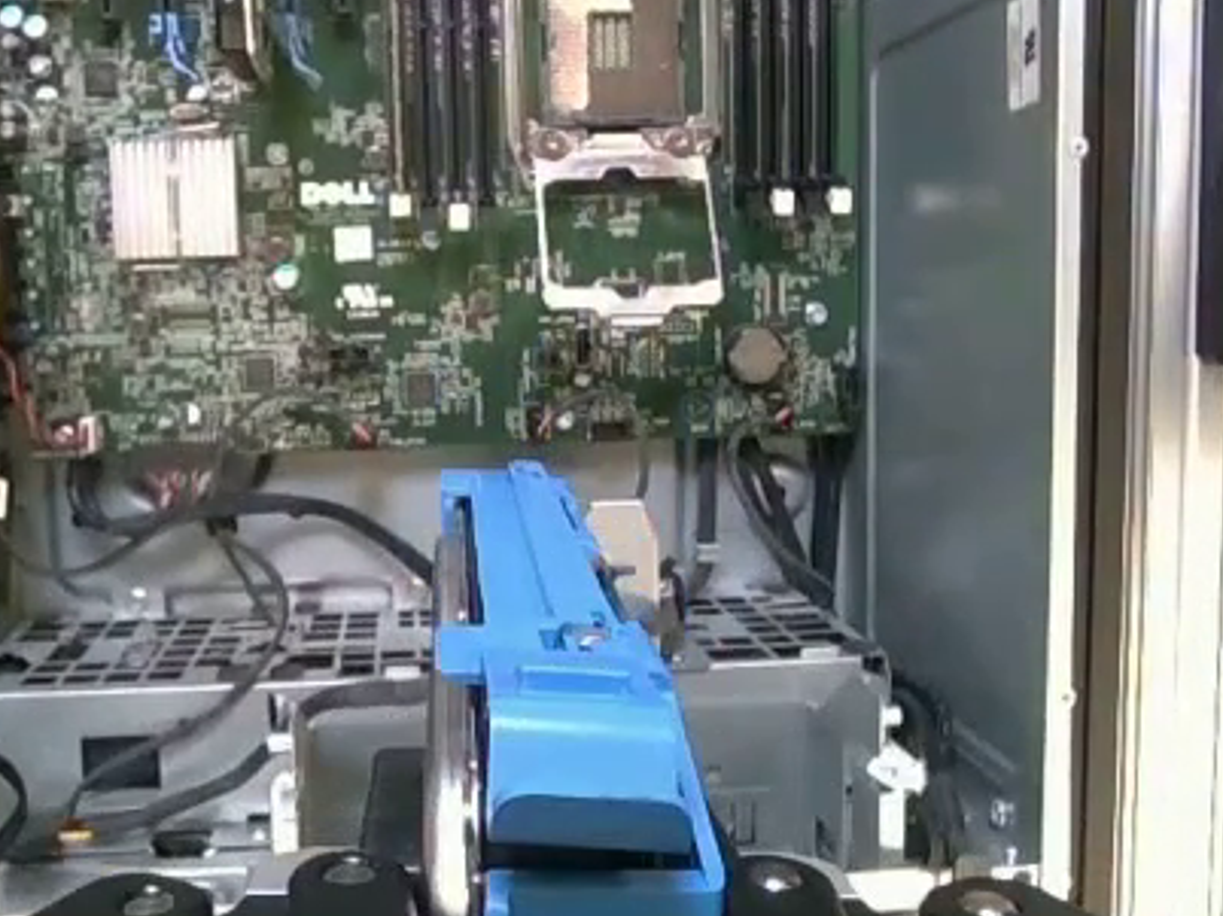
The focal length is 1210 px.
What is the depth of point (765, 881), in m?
0.111
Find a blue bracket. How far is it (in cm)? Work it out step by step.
Position in the image: (600, 844)
Opposite edges: (486, 796), (698, 774)
Span in pixels = sqrt((698 - 486)^2 + (796 - 774)^2) = 213 px
Actual span: about 1.9 cm
Depth = focal length * actual span / span in pixels = 1210 * 1.9 / 213 = 10.8 cm
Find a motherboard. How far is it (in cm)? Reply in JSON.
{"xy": [418, 31], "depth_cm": 41.8}
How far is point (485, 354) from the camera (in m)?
0.435
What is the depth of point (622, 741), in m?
0.110
